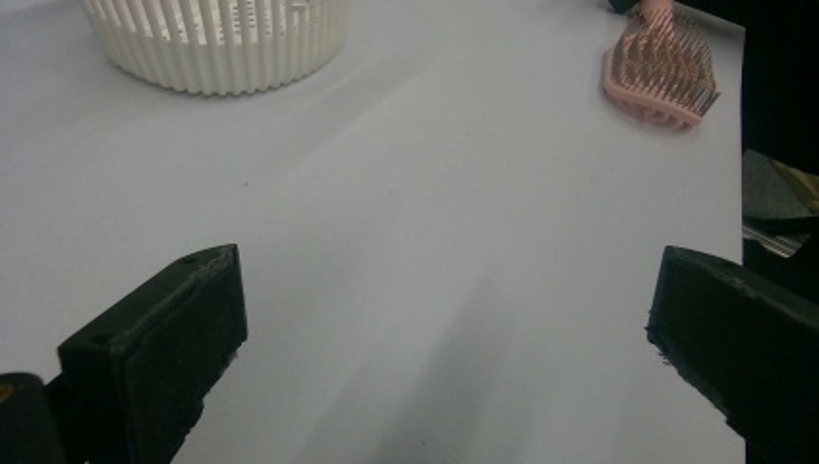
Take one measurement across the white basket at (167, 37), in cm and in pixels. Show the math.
Real size ~ 12.2 cm
Edges: (105, 47), (338, 47)
Apparent size = 338 - 105 = 233 px
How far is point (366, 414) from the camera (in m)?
0.140
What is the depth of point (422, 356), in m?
0.157
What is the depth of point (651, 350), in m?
0.176
